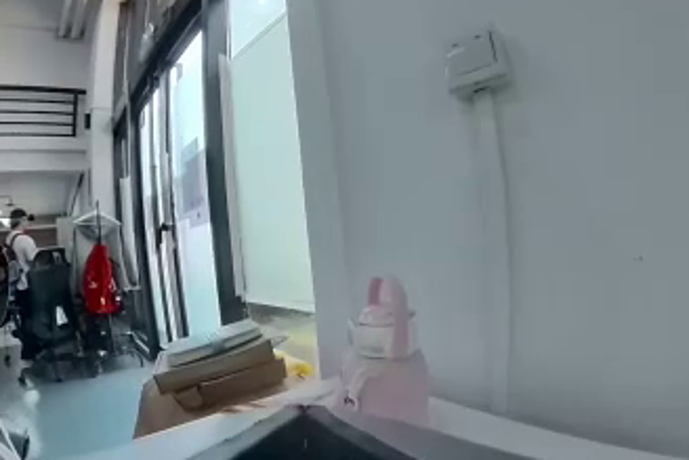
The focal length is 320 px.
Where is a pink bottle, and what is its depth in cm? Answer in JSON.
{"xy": [385, 374], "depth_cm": 32.8}
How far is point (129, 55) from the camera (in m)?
2.853
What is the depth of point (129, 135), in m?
2.567
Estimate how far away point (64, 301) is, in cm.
246.6
